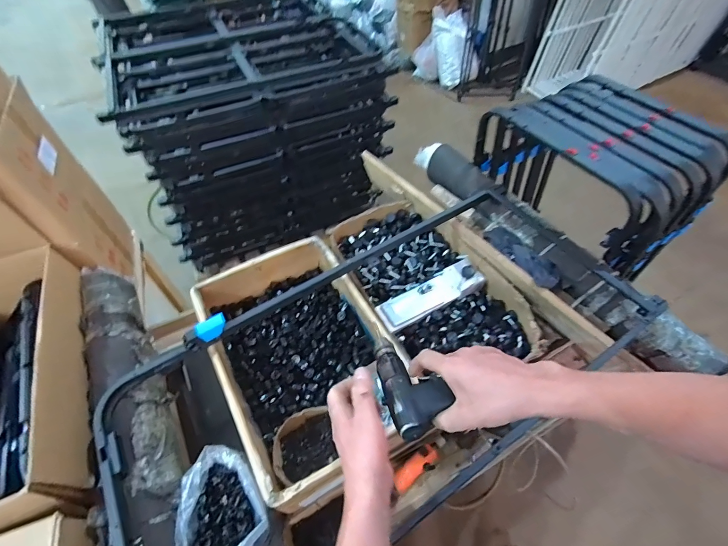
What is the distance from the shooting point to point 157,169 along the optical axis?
1.328m

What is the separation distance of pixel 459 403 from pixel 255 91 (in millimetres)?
1301

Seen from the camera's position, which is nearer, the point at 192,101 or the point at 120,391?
the point at 120,391

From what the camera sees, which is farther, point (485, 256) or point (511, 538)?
point (511, 538)

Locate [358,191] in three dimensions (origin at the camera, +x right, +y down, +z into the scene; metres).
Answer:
(-0.033, -0.498, 2.164)

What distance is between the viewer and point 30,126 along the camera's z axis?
2.652 ft

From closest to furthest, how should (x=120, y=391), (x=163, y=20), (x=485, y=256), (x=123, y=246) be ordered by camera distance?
(x=120, y=391), (x=485, y=256), (x=123, y=246), (x=163, y=20)

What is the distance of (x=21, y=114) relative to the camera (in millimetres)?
786

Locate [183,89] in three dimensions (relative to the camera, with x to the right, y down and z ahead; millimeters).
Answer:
(-802, -815, 1575)

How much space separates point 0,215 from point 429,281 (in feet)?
3.669

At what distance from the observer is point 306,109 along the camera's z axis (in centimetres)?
170.9

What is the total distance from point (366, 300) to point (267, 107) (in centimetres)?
93.1

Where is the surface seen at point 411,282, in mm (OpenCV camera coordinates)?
(136, 28, 1006)

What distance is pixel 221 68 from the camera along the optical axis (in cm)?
154.6

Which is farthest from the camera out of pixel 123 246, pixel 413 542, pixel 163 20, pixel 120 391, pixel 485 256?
pixel 163 20

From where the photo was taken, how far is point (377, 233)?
105.6 centimetres

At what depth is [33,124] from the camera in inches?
32.65

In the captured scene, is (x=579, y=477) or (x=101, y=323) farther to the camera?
(x=579, y=477)

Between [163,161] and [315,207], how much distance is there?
2.754ft

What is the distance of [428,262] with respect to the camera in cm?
102.3

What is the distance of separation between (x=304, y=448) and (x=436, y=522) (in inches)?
32.42

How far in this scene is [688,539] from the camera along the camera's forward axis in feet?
3.869

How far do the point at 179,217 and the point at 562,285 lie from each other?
1.440m
